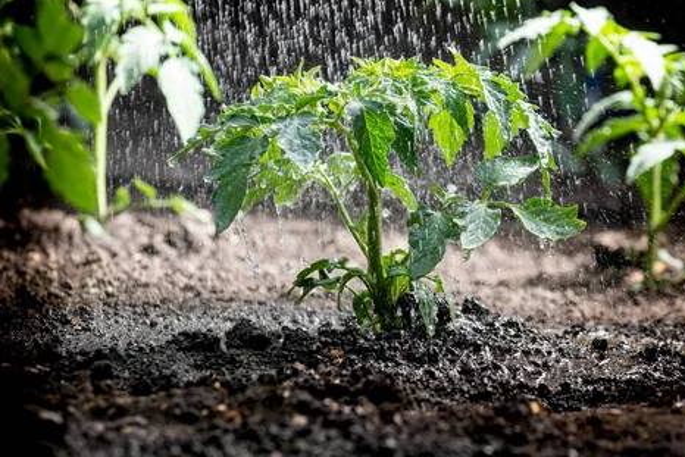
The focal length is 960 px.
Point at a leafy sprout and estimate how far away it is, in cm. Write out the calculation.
Position in the image: (379, 165)
Edge pixels: (180, 153), (574, 206)
Size in the image = √((574 - 180)² + (206 - 153)²) = 398 px
Real size ≈ 28.5 cm
Distance from the camera = focal length × real size / size in the image = 960 × 28.5 / 398 = 68.7 cm
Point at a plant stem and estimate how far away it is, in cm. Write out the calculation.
Position in the image: (372, 235)
Edge pixels: (338, 121), (387, 326)
Size in the image = √((387 - 338)² + (326 - 121)²) = 211 px
Real size ≈ 15.8 cm
Distance from the camera = focal length × real size / size in the image = 960 × 15.8 / 211 = 71.9 cm
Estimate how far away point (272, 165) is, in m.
0.699
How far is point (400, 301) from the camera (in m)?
0.733
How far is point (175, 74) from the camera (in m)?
0.633
